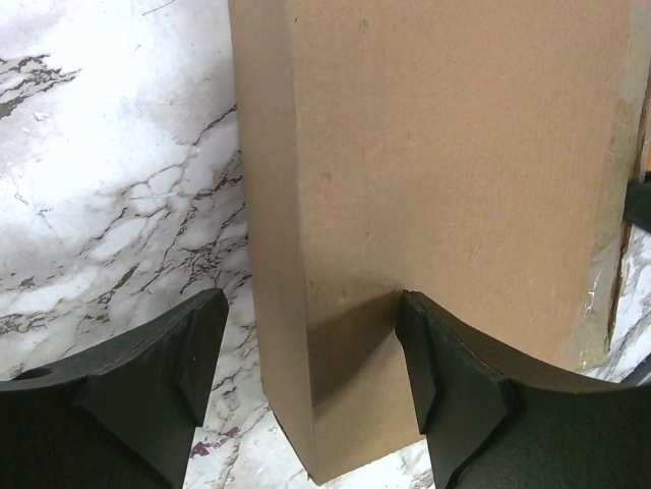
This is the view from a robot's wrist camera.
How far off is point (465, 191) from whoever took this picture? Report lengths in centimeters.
15.1 centimeters.

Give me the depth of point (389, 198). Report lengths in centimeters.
13.6 centimeters.

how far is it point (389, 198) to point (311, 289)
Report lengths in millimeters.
41 millimeters.

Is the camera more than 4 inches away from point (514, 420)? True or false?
False.

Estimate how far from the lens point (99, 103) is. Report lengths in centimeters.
14.6 centimeters.

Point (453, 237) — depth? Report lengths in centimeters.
15.4 centimeters.

